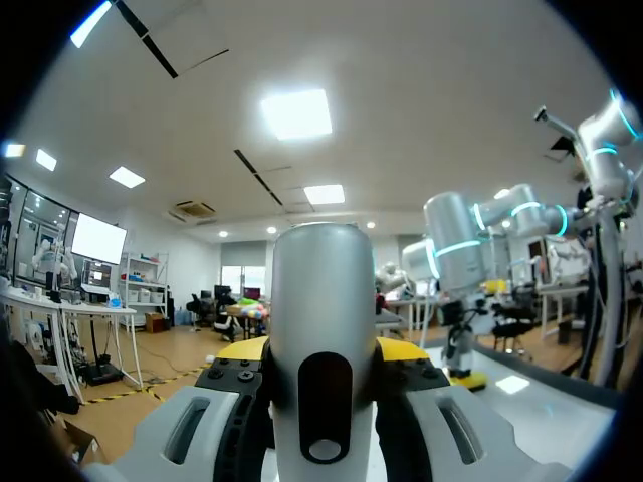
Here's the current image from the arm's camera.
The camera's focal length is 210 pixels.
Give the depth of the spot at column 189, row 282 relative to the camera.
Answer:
Around 4.58 metres
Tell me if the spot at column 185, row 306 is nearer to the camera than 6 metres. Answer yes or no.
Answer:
Yes
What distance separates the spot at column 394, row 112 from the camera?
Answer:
Around 1.75 metres
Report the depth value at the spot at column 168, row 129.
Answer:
Around 1.57 metres
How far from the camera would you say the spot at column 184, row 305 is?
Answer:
Around 4.32 metres
